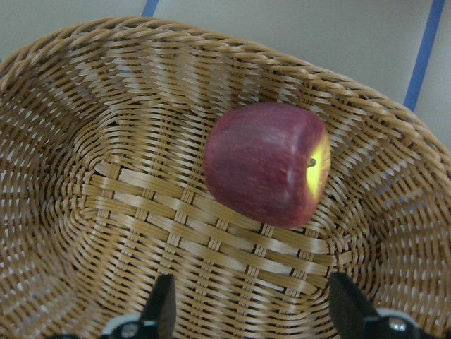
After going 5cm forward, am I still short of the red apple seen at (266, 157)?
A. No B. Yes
A. No
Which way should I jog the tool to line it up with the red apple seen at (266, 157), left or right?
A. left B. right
B. right
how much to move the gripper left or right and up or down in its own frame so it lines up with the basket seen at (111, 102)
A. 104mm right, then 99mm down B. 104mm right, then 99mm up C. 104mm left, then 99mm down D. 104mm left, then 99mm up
D. 104mm left, then 99mm up
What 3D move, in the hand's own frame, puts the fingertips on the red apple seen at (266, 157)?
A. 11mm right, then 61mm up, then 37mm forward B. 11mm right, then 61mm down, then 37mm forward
A. 11mm right, then 61mm up, then 37mm forward
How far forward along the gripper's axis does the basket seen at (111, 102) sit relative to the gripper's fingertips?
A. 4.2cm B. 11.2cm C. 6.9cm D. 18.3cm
B. 11.2cm
